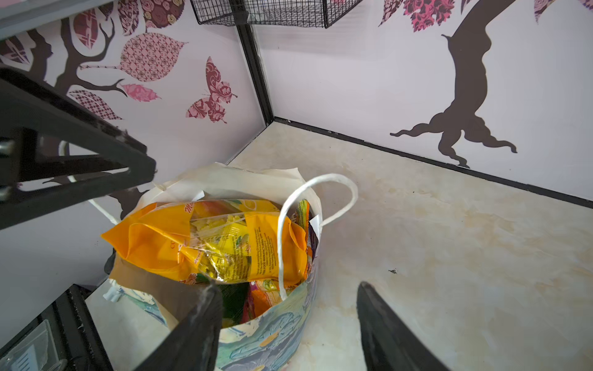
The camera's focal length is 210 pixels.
In camera coordinates, the point at (208, 29) has a depth of 57.3 centimetres.
As the crow flies, the point at (420, 238) to the point at (360, 15) is 46.8 centimetres.
Measured from the camera, the point at (354, 47) is 51.4 centimetres away.
The scene depth at the point at (424, 321) is 32.9 centimetres.
The depth of the point at (256, 260) is 19.1 centimetres.
Checking the point at (420, 238) against the point at (216, 119), the farther from the camera turns out to be the point at (216, 119).
